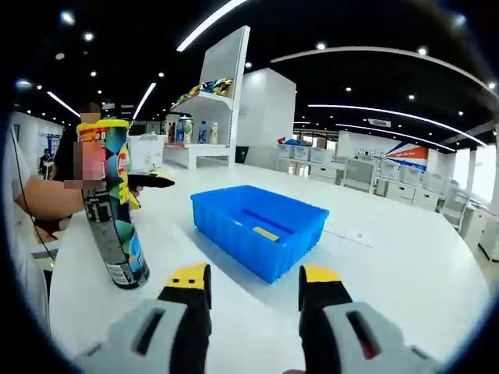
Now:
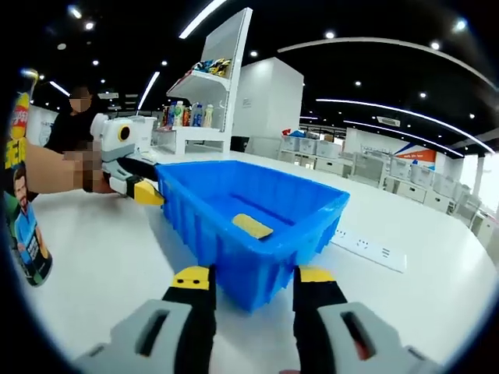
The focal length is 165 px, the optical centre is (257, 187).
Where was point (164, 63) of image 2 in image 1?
[161, 75]
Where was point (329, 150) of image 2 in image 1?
[322, 157]
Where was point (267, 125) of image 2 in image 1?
[263, 133]
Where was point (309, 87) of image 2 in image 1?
[301, 94]
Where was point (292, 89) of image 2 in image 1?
[285, 97]
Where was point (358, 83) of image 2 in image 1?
[348, 89]
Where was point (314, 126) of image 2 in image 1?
[307, 130]
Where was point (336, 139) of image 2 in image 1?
[329, 142]
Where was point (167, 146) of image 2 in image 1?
[177, 161]
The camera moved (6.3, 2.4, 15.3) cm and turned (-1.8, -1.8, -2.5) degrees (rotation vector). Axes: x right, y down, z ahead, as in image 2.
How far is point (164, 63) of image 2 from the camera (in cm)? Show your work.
Same point in image 1: (161, 75)
Lens distortion: too large to triangulate
Estimated depth ≈ 244.7 cm
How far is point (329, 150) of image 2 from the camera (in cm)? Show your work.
Same point in image 1: (322, 157)
Lens distortion: too large to triangulate
Estimated depth ≈ 213.3 cm
